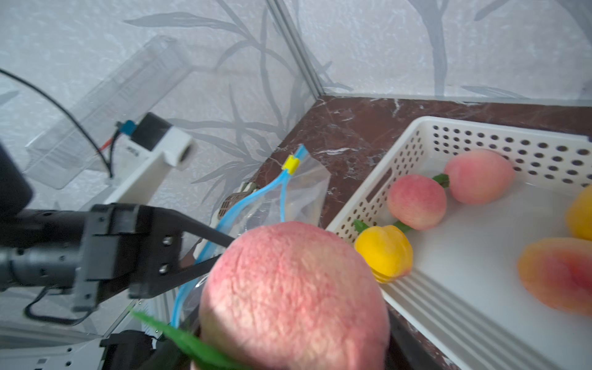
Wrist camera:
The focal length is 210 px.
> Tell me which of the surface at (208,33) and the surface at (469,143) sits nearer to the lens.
the surface at (469,143)
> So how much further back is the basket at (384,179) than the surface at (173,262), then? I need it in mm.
approx. 166 mm
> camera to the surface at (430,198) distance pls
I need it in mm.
approx. 280 mm
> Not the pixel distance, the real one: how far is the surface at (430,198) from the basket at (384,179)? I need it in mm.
approx. 76 mm
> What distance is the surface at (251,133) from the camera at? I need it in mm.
approx. 688 mm
